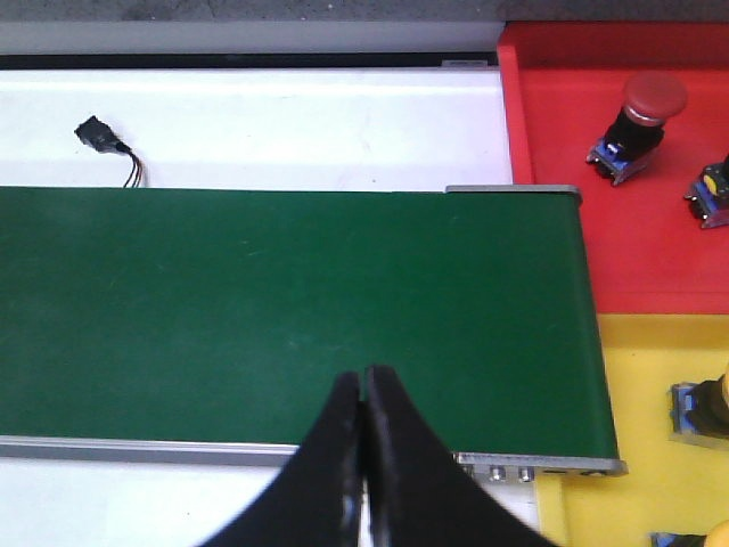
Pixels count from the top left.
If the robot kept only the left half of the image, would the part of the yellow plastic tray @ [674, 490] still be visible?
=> no
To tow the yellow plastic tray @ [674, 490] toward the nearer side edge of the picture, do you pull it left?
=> no
